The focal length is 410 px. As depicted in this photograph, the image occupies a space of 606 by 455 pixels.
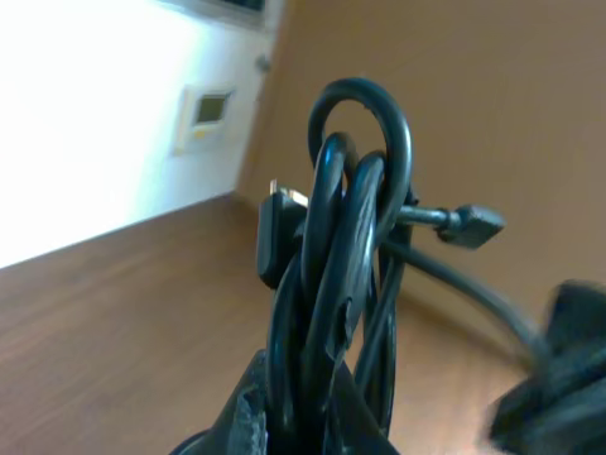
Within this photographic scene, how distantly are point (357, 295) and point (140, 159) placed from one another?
0.694 meters

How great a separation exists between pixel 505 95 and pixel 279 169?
1.599 feet

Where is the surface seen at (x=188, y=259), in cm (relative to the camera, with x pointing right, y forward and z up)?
(-20.1, 72.4, -5.7)

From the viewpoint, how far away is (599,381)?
0.121 m

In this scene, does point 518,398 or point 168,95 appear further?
point 168,95

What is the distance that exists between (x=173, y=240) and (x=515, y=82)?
0.663 meters

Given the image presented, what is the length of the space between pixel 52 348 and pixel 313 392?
0.525 meters

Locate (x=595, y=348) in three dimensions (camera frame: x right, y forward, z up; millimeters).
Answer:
(97, 133, -40)

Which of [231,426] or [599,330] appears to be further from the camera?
[599,330]

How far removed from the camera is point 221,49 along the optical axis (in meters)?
0.738

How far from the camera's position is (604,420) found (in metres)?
0.118

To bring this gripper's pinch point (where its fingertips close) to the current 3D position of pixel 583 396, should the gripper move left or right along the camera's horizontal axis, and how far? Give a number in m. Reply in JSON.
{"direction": "right", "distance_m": 0.083}

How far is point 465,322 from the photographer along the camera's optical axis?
0.829m

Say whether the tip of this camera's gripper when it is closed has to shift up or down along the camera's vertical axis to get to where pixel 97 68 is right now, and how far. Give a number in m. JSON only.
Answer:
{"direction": "up", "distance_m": 0.248}

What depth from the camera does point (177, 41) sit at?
25.38 inches

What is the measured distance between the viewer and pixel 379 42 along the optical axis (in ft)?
2.565

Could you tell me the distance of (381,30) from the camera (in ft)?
2.545

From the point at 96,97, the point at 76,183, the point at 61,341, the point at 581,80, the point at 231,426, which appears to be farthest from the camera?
the point at 581,80

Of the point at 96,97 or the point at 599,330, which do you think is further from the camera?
the point at 96,97

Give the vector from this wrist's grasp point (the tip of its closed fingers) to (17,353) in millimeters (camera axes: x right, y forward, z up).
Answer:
(-327, 372, -110)

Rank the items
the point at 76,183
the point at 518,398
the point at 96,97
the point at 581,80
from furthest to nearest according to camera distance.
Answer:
1. the point at 581,80
2. the point at 76,183
3. the point at 96,97
4. the point at 518,398

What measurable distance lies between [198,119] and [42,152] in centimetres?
29.2

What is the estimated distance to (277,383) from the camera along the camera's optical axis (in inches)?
2.95

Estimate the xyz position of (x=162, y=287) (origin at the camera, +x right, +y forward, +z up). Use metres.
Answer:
(-0.220, 0.641, -0.094)

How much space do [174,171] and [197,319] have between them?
1.039 ft

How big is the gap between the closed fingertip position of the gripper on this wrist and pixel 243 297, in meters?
0.600

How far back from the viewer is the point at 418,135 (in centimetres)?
78.9
